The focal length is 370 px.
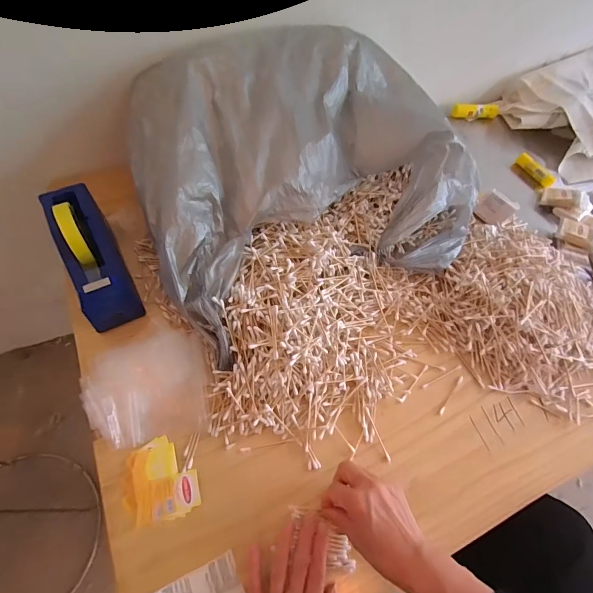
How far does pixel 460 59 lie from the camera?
134.4 cm

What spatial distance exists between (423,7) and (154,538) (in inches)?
68.64

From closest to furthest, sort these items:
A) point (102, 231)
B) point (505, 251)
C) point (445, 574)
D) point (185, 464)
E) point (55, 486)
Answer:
point (445, 574) < point (185, 464) < point (102, 231) < point (505, 251) < point (55, 486)

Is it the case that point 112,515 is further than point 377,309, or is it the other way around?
point 377,309

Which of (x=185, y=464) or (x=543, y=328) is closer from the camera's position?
(x=185, y=464)

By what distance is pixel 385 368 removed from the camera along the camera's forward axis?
1.723ft

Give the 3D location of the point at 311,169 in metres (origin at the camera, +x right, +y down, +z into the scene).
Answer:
(0.022, -0.185, 0.535)

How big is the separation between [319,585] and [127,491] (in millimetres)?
236

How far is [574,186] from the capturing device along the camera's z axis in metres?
0.833

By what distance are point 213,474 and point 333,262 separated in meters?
0.323

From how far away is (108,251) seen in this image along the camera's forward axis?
1.669 ft

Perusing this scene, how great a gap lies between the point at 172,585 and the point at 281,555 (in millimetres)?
119

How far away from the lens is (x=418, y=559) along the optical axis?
1.103 feet

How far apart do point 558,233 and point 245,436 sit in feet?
2.313

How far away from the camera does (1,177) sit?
34.40 inches

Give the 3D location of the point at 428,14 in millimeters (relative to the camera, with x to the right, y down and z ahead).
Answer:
(485, -1039, 1351)

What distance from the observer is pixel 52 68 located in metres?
0.742

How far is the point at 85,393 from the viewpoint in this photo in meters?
0.465

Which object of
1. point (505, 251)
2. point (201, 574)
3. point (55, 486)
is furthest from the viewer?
point (55, 486)

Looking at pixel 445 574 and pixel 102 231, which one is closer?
pixel 445 574

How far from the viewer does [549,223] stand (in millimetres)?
752

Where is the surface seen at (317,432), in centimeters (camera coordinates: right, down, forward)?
(2.6, 17.3, 46.7)

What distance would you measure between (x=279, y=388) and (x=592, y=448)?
1.378ft
